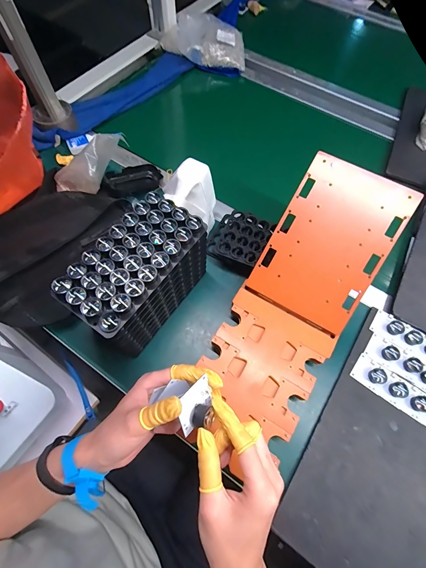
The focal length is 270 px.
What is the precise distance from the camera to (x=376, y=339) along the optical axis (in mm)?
446

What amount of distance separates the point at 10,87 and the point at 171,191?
307 mm

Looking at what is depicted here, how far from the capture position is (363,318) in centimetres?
46.7

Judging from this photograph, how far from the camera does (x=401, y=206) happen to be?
15.28 inches

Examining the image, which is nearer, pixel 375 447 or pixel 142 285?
pixel 142 285

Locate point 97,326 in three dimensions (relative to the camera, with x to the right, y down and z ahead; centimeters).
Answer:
(-13.3, 4.9, 31.4)

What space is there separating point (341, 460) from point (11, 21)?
2.923 ft

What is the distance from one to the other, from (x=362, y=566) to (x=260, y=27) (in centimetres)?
144.8

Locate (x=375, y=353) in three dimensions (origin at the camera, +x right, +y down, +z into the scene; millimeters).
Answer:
(261, 111, 437)

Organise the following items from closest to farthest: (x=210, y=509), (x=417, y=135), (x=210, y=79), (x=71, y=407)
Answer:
(x=210, y=509) < (x=71, y=407) < (x=417, y=135) < (x=210, y=79)

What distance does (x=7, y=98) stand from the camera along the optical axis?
0.458 m

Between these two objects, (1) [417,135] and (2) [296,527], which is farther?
(1) [417,135]

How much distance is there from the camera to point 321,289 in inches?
16.20

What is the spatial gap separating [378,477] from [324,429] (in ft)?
0.282

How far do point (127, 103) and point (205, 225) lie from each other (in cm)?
51.2

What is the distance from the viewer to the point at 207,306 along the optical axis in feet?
1.566

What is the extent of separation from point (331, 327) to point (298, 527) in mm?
263

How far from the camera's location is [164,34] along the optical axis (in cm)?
79.9

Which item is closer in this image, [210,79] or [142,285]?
[142,285]

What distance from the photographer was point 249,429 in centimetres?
26.2

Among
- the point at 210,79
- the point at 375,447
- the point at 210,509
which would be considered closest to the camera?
the point at 210,509

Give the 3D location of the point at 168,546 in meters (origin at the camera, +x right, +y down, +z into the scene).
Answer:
(-0.069, 0.407, 0.422)

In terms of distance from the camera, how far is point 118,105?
0.665 meters
